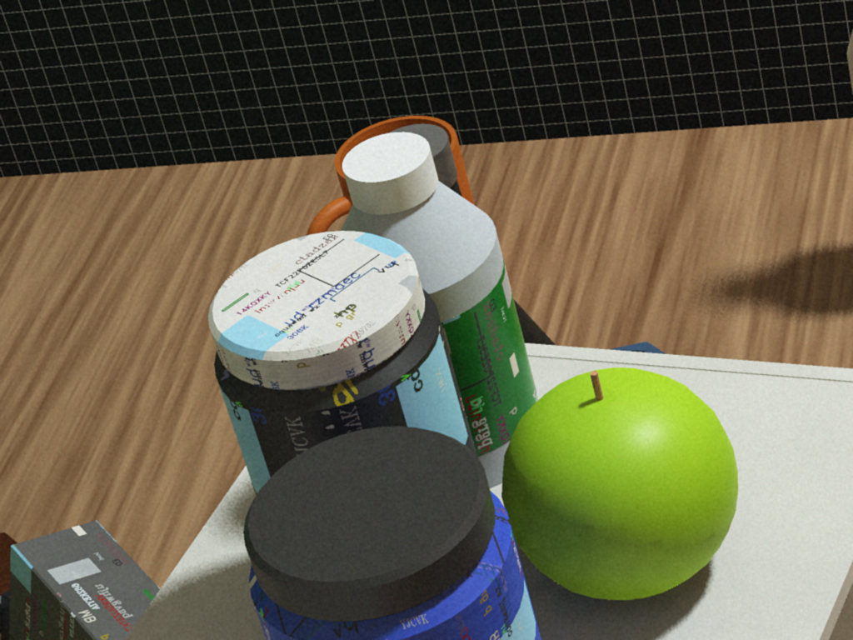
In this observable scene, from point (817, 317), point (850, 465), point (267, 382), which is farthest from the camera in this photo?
point (817, 317)

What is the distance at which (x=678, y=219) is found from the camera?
4.774 feet

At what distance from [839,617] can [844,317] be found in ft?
1.26

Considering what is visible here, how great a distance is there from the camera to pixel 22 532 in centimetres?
135.4

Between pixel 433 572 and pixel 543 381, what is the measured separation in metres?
0.25

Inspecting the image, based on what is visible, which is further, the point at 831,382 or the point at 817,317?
the point at 817,317

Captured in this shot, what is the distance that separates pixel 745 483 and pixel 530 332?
0.588 ft

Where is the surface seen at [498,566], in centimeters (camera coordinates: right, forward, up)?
(2.0, 73.0, -7.0)

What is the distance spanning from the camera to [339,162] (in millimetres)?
1427

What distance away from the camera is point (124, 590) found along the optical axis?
3.313 feet

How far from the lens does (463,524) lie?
718 mm

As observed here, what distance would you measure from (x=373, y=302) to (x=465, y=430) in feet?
0.21

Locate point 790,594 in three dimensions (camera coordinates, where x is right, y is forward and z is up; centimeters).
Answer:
(11.7, 82.8, -8.8)

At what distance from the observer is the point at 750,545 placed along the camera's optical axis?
0.85 meters

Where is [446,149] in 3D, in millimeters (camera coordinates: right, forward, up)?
(7, 986, 65)

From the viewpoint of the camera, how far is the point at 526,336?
40.66 inches

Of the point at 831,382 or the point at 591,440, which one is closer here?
the point at 591,440

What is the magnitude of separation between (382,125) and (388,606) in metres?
0.76

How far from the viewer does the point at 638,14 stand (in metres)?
1.76

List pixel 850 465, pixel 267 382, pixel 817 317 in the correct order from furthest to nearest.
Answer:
1. pixel 817 317
2. pixel 850 465
3. pixel 267 382

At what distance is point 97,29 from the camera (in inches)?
73.56

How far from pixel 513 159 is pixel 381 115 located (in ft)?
1.07
